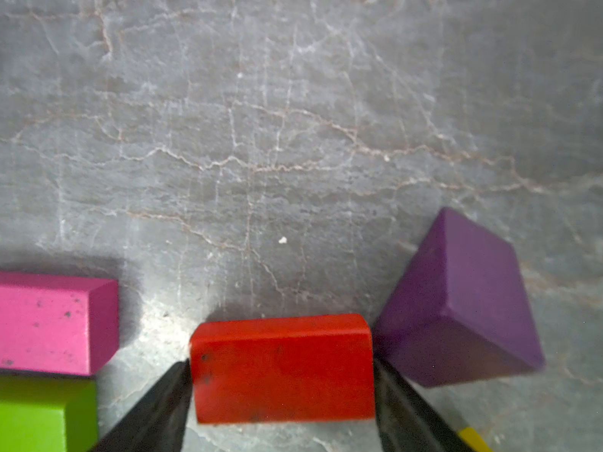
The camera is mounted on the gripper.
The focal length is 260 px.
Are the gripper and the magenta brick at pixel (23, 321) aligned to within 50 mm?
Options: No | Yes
No
